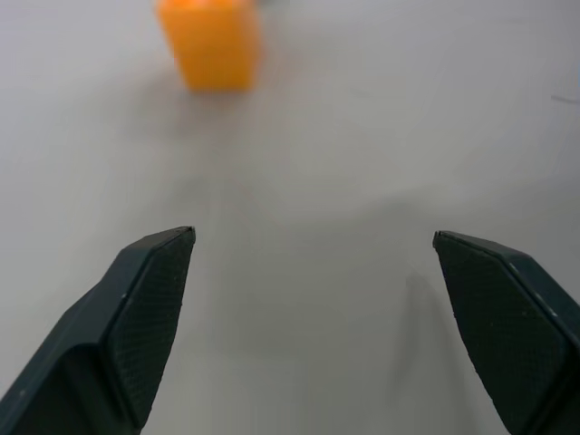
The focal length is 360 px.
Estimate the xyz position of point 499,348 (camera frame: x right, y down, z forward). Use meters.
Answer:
(0.043, 0.026, 0.072)

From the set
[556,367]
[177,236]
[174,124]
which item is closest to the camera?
[556,367]

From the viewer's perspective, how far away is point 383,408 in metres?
0.09

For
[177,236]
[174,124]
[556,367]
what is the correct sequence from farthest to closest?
1. [174,124]
2. [177,236]
3. [556,367]

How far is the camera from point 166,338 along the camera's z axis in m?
0.08

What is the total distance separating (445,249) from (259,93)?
0.10 meters

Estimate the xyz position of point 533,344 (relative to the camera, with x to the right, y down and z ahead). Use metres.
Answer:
(0.044, 0.023, 0.063)

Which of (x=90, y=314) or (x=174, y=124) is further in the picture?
(x=174, y=124)

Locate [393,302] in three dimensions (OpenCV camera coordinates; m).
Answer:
(0.031, 0.025, 0.108)

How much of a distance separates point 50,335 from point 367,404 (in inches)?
2.97

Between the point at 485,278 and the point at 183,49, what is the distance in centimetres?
14.5

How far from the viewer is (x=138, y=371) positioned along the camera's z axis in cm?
6.5

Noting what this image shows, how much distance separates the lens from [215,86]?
0.547ft

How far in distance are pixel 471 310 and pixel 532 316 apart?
20 millimetres

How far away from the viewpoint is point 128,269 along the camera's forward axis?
6.8 centimetres

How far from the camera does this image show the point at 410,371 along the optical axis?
9.6 cm

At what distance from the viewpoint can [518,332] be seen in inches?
2.63

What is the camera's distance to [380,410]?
9.2cm

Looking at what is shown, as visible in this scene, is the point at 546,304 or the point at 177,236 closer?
the point at 546,304

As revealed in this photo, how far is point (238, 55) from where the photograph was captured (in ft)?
0.51

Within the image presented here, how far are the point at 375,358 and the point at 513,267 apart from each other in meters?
0.05
